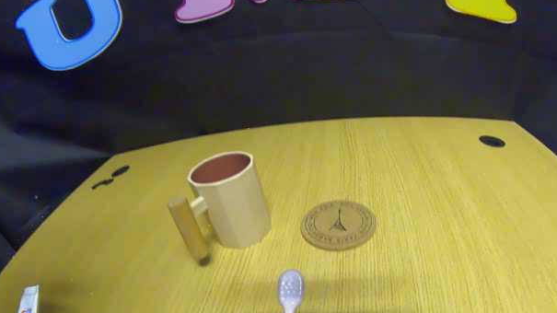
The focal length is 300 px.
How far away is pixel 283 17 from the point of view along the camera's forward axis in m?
0.498

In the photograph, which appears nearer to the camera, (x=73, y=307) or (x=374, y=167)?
(x=73, y=307)

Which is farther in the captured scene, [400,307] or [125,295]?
[125,295]

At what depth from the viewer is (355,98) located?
1.950 ft

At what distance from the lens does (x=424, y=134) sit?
517 mm

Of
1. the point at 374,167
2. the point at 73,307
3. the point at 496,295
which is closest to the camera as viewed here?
the point at 496,295

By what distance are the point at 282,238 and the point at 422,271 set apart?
15.9cm

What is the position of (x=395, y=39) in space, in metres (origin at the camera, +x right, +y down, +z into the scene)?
(0.213, -0.269, 0.494)

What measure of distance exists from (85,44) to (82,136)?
0.993ft

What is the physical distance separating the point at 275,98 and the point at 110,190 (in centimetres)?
40.5

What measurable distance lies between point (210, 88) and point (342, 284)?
0.512 metres

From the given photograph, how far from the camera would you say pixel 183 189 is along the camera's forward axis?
478 mm

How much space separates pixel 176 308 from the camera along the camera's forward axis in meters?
0.246

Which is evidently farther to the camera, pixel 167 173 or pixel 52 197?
pixel 52 197

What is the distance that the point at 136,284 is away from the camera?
0.943 ft

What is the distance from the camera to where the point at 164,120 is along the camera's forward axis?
667 millimetres

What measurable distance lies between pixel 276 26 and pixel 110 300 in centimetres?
55.9

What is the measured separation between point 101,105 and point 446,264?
2.507 ft

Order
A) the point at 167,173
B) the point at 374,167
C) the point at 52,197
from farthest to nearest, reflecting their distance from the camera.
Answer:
the point at 52,197 > the point at 167,173 > the point at 374,167

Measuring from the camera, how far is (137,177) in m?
0.566

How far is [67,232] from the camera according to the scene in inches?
17.08

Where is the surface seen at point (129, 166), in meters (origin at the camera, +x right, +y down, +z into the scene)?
(-0.348, 0.007, 0.638)

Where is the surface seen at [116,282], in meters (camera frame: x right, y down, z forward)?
(-0.205, 0.164, 0.296)
